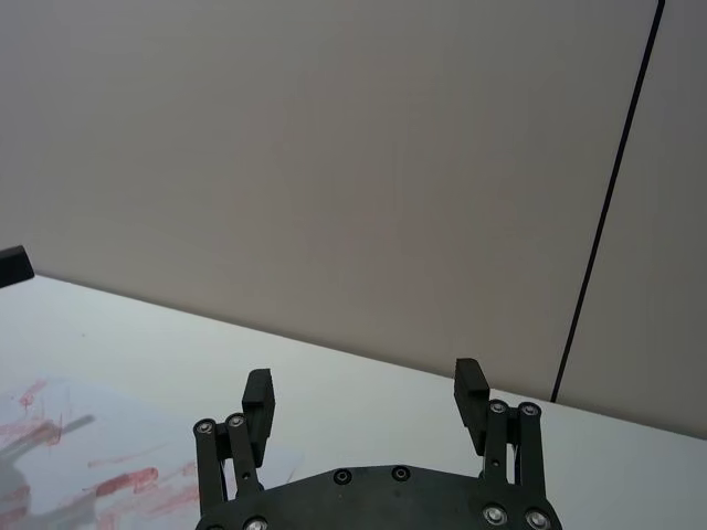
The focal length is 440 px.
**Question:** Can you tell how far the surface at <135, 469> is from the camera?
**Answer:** Maybe 33.8 centimetres.

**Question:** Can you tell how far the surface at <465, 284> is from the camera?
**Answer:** Maybe 40.7 centimetres.

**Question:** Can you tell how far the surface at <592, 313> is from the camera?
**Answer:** Maybe 37.5 centimetres.

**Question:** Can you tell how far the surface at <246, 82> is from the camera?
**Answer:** Maybe 39.9 centimetres.

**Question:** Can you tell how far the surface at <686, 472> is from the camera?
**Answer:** Maybe 35.3 centimetres.

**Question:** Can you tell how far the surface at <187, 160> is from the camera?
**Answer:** Maybe 45.8 centimetres.

